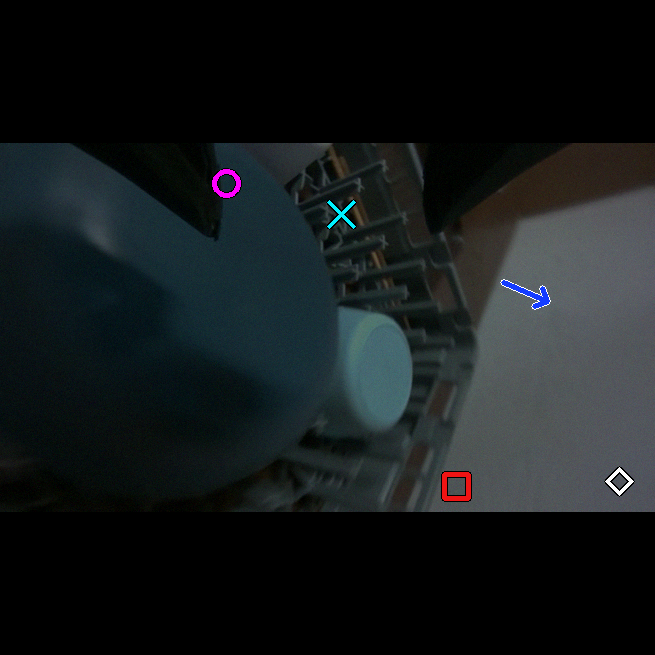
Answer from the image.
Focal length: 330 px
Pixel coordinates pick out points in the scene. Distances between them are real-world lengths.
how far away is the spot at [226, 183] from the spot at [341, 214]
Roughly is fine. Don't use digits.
two hundred thirty-eight millimetres
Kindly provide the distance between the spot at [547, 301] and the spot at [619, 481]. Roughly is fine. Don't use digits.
four hundred twenty-seven millimetres
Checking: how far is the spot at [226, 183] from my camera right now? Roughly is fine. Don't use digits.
one hundred fifty millimetres
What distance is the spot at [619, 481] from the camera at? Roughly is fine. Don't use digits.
three hundred eighty-two millimetres
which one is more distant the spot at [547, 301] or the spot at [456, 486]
the spot at [547, 301]
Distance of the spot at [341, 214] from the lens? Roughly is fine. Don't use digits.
three hundred seventy-two millimetres
